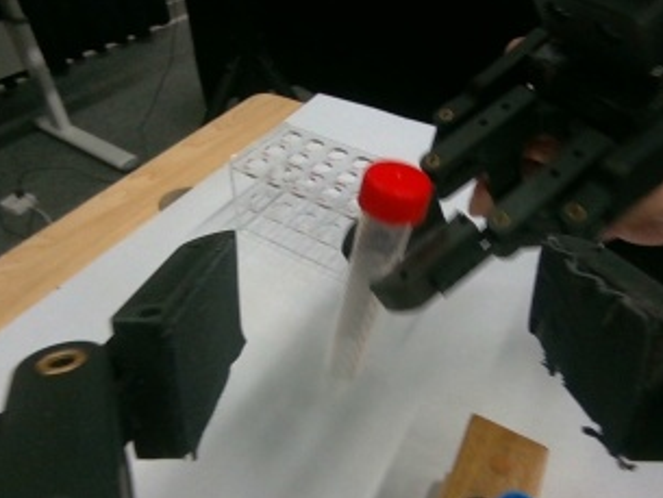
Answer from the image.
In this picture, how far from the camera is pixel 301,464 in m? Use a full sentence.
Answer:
The estimated depth of pixel 301,464 from the camera is 0.284 m.
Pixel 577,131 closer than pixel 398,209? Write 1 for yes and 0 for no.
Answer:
0
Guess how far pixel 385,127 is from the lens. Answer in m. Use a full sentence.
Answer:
Relative to the camera, pixel 385,127 sits at a depth of 0.567 m.
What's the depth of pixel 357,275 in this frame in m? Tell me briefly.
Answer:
Measured from the camera, pixel 357,275 is 0.162 m away.
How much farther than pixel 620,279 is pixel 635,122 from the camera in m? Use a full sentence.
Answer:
The distance from the camera to pixel 635,122 minus the distance to pixel 620,279 comes out to 0.077 m.
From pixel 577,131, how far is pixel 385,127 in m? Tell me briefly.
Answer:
The distance from pixel 577,131 to pixel 385,127 is 0.408 m.
